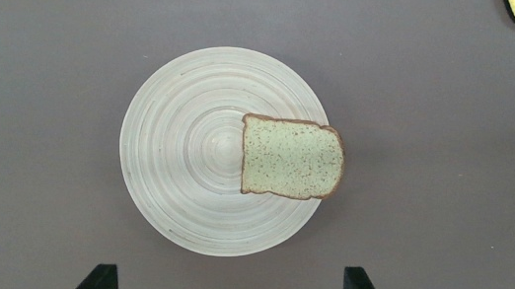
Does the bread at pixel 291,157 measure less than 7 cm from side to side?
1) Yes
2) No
2)
